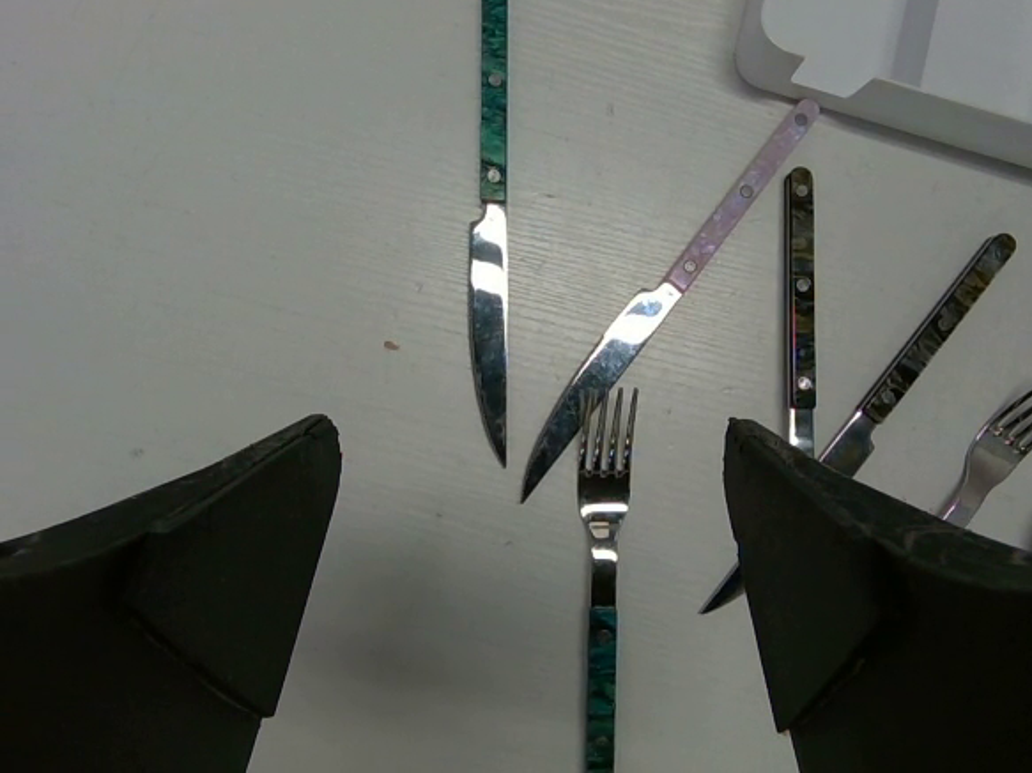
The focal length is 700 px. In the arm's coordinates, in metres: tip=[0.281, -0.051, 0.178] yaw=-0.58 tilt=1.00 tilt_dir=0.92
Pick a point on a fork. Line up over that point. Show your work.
Fork: at (1009, 437)
Going straight down, the gripper lands at: (501, 434)
Offset right in the image ~ 0.246 m
Offset up in the image ~ 0.000 m
Image right, in the arm's axes = (cos(yaw), sin(yaw)) = (cos(-0.58), sin(-0.58)) = (0.836, -0.548)
Image up, in the arm's axes = (-sin(yaw), cos(yaw)) = (0.548, 0.836)
Move = offset right * image right + offset up * image up = 0.246 * (0.836, -0.548) + 0.000 * (0.548, 0.836) = (0.206, -0.135) m
New position = tip + move = (0.281, -0.051) + (0.206, -0.135) = (0.487, -0.186) m
Length of the move = sqrt(0.206**2 + (-0.135)**2) = 0.246 m
Already lined up (within 0.02 m)? 0.246 >= 0.02, so no
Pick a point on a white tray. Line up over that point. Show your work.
White tray: at (978, 38)
Going straight down, the gripper lands at: (501, 434)
Offset right in the image ~ 0.235 m
Offset up in the image ~ 0.199 m
Image right, in the arm's axes = (cos(yaw), sin(yaw)) = (cos(-0.58), sin(-0.58)) = (0.836, -0.548)
Image up, in the arm's axes = (-sin(yaw), cos(yaw)) = (0.548, 0.836)
Move = offset right * image right + offset up * image up = 0.235 * (0.836, -0.548) + 0.199 * (0.548, 0.836) = (0.306, 0.038) m
New position = tip + move = (0.281, -0.051) + (0.306, 0.038) = (0.587, -0.013) m
Length of the move = sqrt(0.306**2 + 0.038**2) = 0.308 m
Already lined up (within 0.02 m)? 0.308 >= 0.02, so no
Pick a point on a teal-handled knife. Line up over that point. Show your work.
Teal-handled knife: at (489, 229)
Going straight down, the gripper lands at: (501, 434)
Offset right in the image ~ -0.007 m
Offset up in the image ~ 0.095 m
Image right, in the arm's axes = (cos(yaw), sin(yaw)) = (cos(-0.58), sin(-0.58)) = (0.836, -0.548)
Image up, in the arm's axes = (-sin(yaw), cos(yaw)) = (0.548, 0.836)
Move = offset right * image right + offset up * image up = -0.007 * (0.836, -0.548) + 0.095 * (0.548, 0.836) = (0.046, 0.083) m
New position = tip + move = (0.281, -0.051) + (0.046, 0.083) = (0.327, 0.032) m
Length of the move = sqrt(0.046**2 + 0.083**2) = 0.095 m
Already lined up (within 0.02 m)? 0.095 >= 0.02, so no
